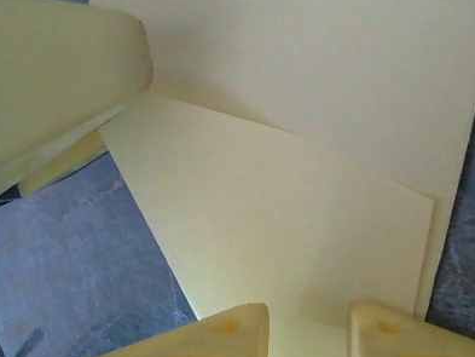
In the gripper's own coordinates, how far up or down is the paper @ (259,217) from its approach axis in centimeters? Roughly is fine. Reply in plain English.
Looking through the wrist camera, the vertical separation between the gripper's forward line and the paper @ (259,217) is 1 cm up.
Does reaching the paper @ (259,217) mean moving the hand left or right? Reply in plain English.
To reach the paper @ (259,217), the hand has to go left.
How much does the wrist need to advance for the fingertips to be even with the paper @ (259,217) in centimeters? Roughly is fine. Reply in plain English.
The approach depth from the fingertips to the paper @ (259,217) is about 2 cm.
